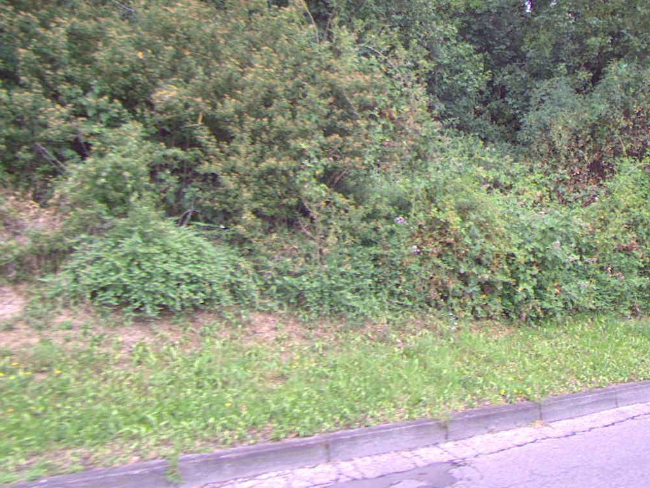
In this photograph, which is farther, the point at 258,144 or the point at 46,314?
the point at 258,144

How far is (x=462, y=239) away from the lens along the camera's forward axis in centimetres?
685

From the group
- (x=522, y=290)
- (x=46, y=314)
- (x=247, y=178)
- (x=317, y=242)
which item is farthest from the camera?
(x=522, y=290)

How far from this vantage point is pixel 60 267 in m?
5.40

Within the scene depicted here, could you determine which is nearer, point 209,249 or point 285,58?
point 209,249

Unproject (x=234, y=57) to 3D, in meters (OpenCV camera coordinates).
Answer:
(-0.91, -1.83, 6.45)

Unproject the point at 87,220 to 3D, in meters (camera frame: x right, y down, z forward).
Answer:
(-2.08, -0.20, 5.64)

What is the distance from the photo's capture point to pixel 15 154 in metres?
6.64

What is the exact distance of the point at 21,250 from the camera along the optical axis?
18.2 ft

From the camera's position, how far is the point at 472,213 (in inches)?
281

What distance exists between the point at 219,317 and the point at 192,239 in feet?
2.46

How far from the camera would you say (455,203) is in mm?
7434

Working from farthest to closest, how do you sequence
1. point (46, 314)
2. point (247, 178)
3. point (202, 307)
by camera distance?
point (247, 178), point (202, 307), point (46, 314)

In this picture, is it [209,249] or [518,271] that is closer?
[209,249]

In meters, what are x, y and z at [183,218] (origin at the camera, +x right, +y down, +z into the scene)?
(-1.30, -0.23, 5.91)

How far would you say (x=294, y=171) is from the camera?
6319mm

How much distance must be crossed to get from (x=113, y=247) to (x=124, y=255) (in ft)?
0.37

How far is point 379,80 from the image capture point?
643 centimetres

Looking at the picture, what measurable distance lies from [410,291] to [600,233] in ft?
8.95

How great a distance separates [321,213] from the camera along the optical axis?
6309 mm

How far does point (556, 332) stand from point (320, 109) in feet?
11.0

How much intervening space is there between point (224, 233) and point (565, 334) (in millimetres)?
3711

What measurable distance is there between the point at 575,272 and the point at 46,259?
5.52 metres
